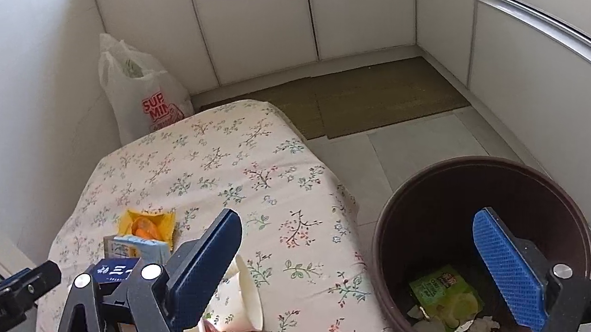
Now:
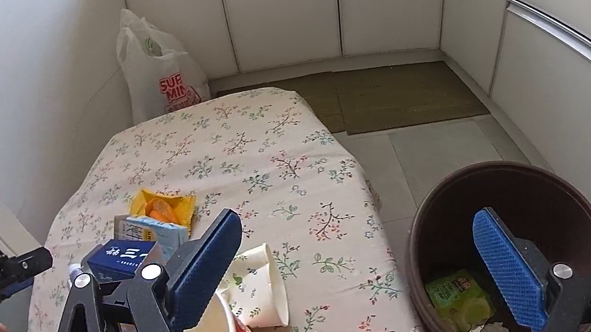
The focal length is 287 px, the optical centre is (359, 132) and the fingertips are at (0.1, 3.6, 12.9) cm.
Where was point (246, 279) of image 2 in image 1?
[221, 287]
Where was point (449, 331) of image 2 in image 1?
out of view
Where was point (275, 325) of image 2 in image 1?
[249, 330]
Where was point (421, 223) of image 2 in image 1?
[385, 225]
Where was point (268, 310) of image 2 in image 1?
[241, 317]
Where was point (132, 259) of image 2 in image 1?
[119, 276]
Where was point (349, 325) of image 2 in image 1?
[319, 328]
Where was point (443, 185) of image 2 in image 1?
[407, 185]
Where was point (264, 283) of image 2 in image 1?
[235, 291]
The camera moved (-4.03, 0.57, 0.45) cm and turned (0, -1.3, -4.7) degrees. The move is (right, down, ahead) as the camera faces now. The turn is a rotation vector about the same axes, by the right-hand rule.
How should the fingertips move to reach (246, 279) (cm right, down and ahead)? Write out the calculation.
In image 1: (221, 287)
Lens distortion: too large to triangulate
Estimated depth ≈ 23.9 cm
Right of the camera ≈ -11.1 cm
Down from the camera ≈ 14.4 cm
From the fingertips = (right, down, depth) - fingertips = (-11.1, 14.4, 23.9) - (0.1, 3.6, 12.9) = (-11.2, 10.8, 11.0) cm
Between the fingers? no
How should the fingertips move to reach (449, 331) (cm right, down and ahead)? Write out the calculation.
In image 1: out of view, so can't triangulate
Estimated depth ≈ 19.2 cm
Right of the camera ≈ 7.7 cm
Down from the camera ≈ 17.0 cm
From the fingertips = (right, down, depth) - fingertips = (7.7, 17.0, 19.2) - (0.1, 3.6, 12.9) = (7.6, 13.4, 6.3) cm
Between the fingers? no
